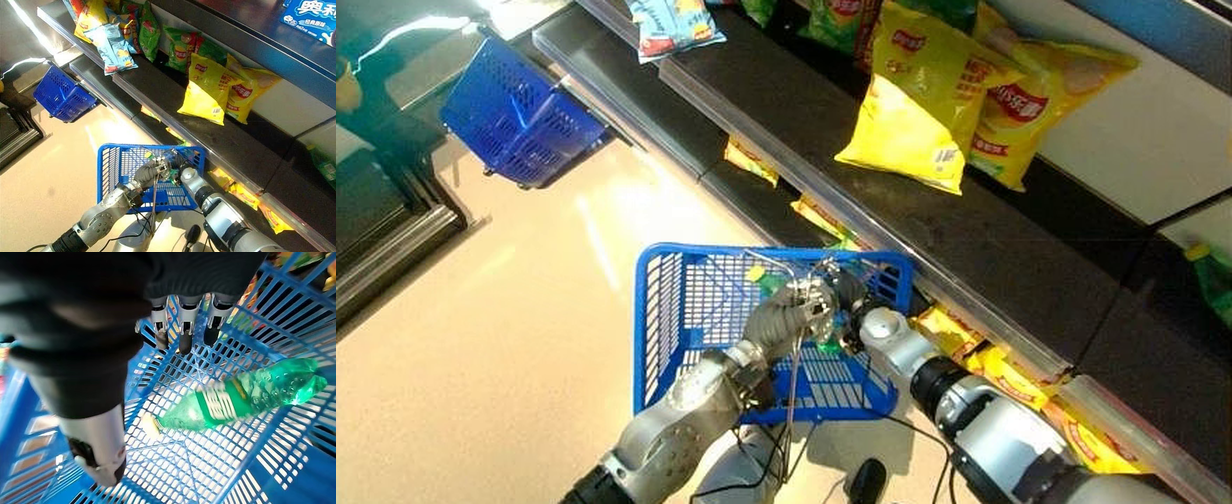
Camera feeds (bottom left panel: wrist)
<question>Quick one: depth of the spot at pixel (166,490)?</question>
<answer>about 31.2 cm</answer>
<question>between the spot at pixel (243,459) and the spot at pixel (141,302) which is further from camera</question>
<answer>the spot at pixel (243,459)</answer>
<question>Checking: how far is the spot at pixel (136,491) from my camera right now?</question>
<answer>about 31.1 cm</answer>
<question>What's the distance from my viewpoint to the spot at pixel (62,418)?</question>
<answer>about 7.9 cm</answer>
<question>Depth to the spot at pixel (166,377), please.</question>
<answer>about 31.1 cm</answer>
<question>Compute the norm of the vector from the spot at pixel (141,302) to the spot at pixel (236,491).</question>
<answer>about 33.9 cm</answer>
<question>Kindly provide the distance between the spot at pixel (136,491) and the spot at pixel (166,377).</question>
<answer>about 22.1 cm</answer>
